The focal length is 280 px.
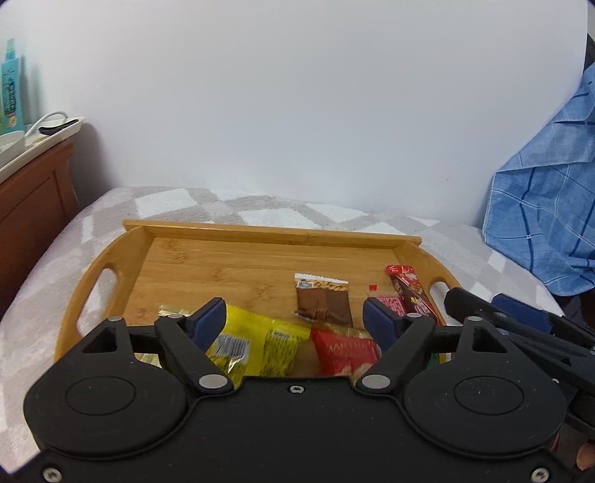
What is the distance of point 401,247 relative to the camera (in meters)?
0.339

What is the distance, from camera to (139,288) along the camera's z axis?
23.4 cm

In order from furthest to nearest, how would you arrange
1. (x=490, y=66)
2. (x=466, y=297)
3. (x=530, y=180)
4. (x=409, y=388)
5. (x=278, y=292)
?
(x=530, y=180) > (x=490, y=66) > (x=278, y=292) > (x=466, y=297) > (x=409, y=388)

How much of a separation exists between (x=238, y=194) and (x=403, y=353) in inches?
16.40

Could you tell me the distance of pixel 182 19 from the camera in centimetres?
29.9

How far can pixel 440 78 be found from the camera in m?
0.365

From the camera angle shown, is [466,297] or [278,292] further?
[278,292]

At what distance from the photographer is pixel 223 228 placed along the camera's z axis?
0.307 meters

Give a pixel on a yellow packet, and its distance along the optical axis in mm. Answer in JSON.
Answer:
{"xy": [260, 346], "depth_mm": 187}

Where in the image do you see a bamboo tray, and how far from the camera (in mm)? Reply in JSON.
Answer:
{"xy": [231, 260], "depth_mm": 288}

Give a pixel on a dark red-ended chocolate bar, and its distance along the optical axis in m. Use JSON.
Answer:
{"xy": [409, 290], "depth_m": 0.266}

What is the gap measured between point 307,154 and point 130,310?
0.353 m

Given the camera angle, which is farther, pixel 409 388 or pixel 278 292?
pixel 278 292

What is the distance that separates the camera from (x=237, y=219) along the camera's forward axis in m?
0.374

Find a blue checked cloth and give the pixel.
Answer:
[547, 223]

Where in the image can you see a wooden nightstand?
(30,201)

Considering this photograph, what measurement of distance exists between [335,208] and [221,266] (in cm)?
25.8

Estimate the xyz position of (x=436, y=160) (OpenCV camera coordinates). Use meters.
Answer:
(0.257, -0.138, 0.456)

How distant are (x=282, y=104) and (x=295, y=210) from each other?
169 mm

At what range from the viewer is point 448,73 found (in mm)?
358

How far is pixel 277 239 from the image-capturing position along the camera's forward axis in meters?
0.319

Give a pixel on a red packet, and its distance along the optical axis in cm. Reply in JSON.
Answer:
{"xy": [344, 351], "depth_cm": 17.7}

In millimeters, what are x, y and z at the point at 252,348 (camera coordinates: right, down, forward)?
(-32, 82, 187)
